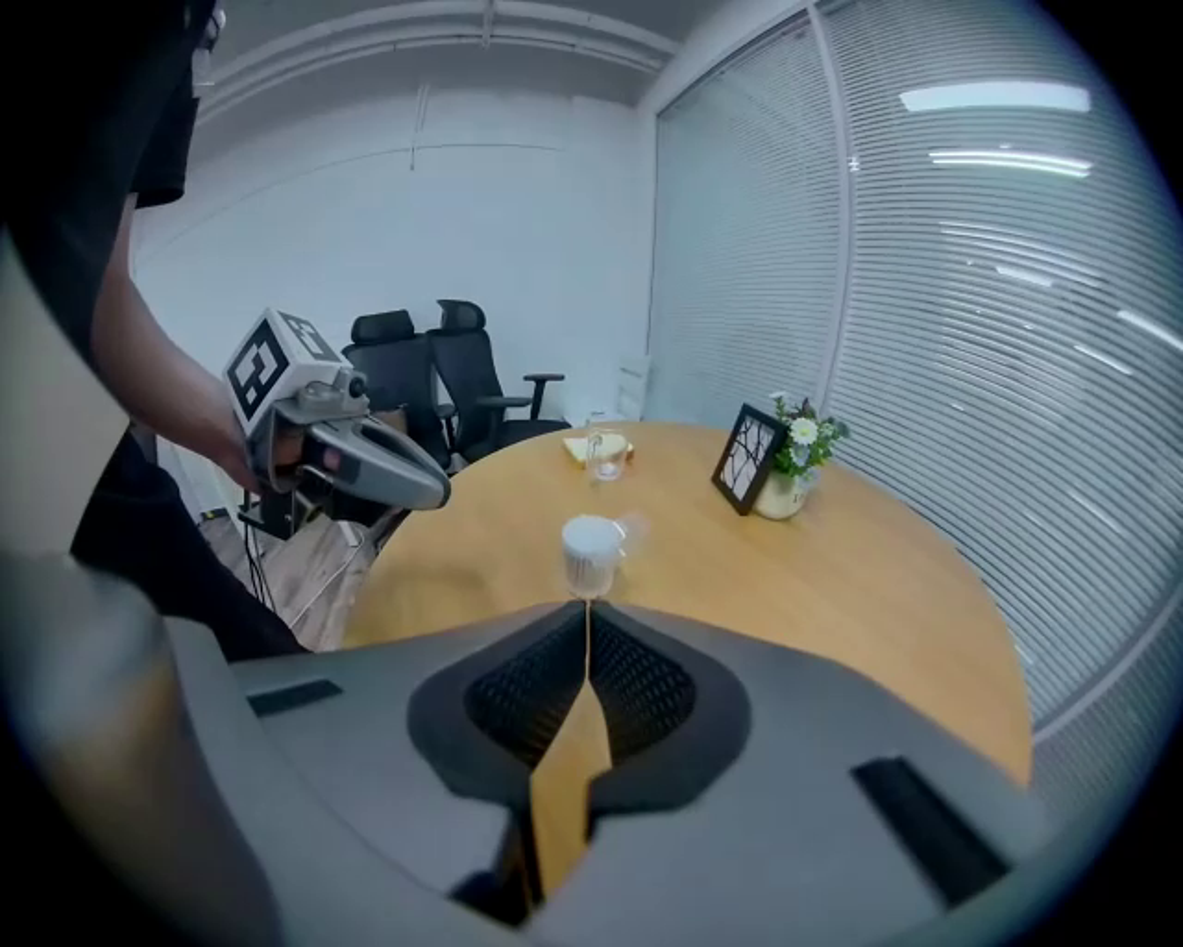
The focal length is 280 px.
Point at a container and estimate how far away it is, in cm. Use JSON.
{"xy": [592, 552], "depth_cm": 24.4}
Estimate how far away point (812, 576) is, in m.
0.300
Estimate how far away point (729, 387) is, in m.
1.089
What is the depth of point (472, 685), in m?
0.049
